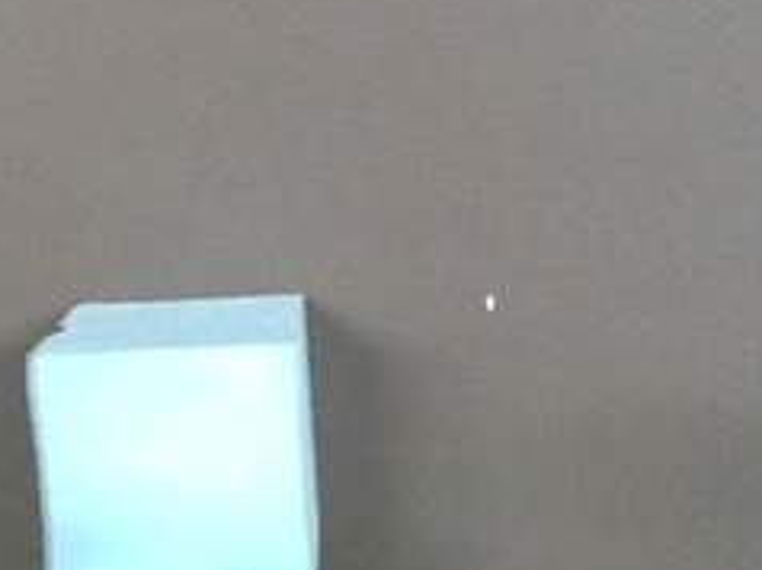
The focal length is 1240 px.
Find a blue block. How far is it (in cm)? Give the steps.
Pixel: (171, 408)
Endpoints: (40, 473), (315, 459)
Size in pixels = sqrt((315 - 40)^2 + (473 - 459)^2) = 275 px
Actual size ≈ 5.8 cm
Distance from the camera = focal length * actual size / size in pixels = 1240 * 5.8 / 275 = 26.2 cm
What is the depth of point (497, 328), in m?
0.315
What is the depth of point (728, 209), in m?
0.310
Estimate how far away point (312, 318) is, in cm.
31.7
